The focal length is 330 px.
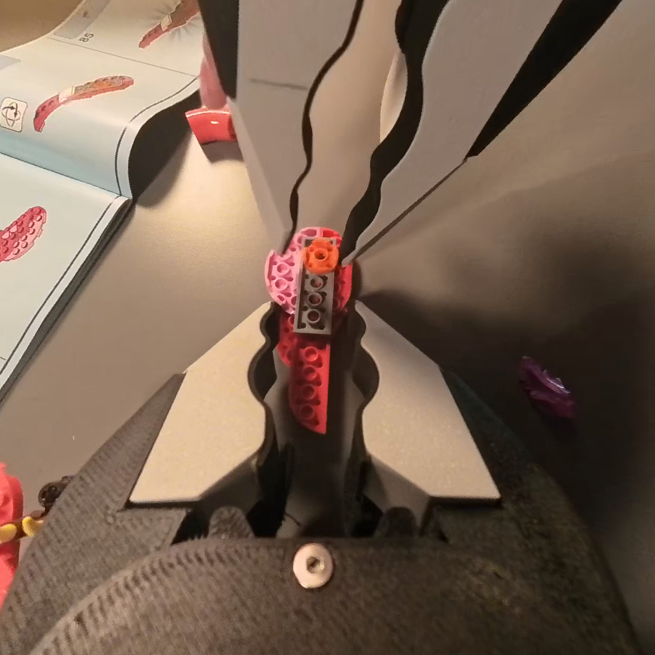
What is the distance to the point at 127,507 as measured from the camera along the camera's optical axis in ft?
0.194

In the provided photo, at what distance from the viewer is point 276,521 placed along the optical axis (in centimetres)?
12.7

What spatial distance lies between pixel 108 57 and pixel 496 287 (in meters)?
0.273

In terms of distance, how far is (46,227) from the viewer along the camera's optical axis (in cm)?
17.2

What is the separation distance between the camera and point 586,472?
130 mm

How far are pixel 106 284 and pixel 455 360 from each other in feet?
0.568

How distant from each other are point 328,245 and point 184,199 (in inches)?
3.50

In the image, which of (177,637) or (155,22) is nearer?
(177,637)

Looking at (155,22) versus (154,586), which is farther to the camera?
(155,22)

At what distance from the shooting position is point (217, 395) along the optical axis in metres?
0.085

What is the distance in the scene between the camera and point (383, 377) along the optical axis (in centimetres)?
9.3

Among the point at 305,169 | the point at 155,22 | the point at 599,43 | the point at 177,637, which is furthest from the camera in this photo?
the point at 155,22

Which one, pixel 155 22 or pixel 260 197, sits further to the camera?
pixel 155 22

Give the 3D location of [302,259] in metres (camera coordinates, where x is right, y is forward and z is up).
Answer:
(-0.011, 0.151, 0.030)

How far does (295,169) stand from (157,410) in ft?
0.263

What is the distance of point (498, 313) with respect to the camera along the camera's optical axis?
0.500ft

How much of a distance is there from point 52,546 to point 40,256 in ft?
0.557

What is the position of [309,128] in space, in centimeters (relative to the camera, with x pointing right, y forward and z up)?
(-0.5, 10.1, 5.9)

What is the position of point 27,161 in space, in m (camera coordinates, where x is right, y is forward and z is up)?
(-0.173, 0.190, 0.096)

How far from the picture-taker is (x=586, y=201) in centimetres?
16.9

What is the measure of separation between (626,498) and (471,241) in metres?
0.122

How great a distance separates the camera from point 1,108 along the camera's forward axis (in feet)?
0.590

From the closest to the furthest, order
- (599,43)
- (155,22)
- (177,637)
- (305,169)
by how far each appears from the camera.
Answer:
1. (177,637)
2. (305,169)
3. (599,43)
4. (155,22)
